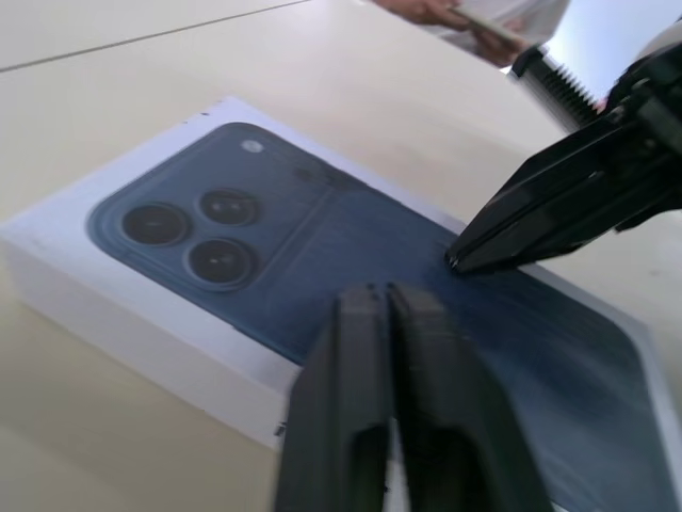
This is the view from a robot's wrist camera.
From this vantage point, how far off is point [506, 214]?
Point [506, 214] sits about 4.9 in away.
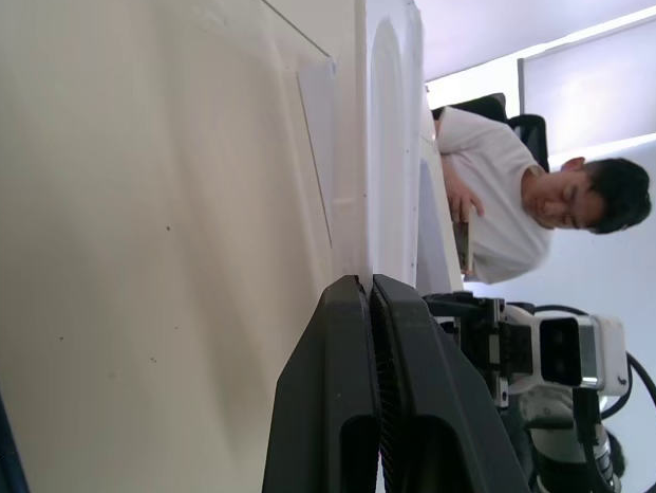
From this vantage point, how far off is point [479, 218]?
Point [479, 218] sits about 39.2 in away.
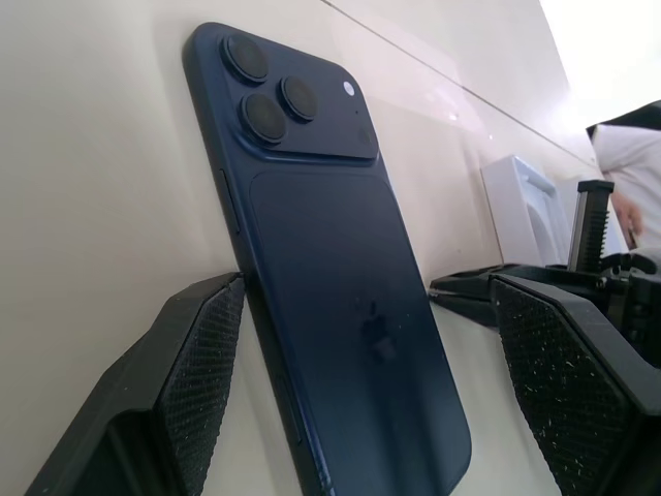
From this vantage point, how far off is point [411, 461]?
Point [411, 461] sits about 4.9 in away.
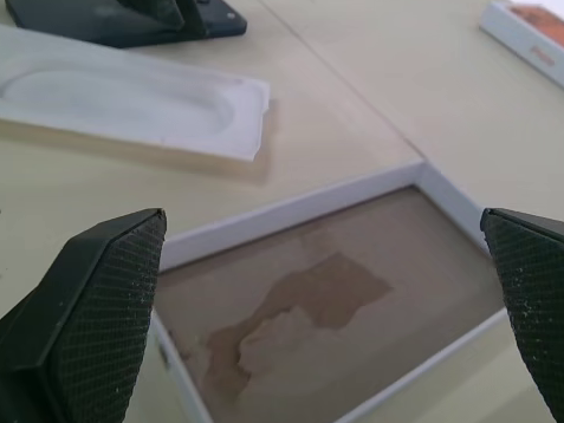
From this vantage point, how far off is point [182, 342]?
Point [182, 342] sits about 7.4 in away.
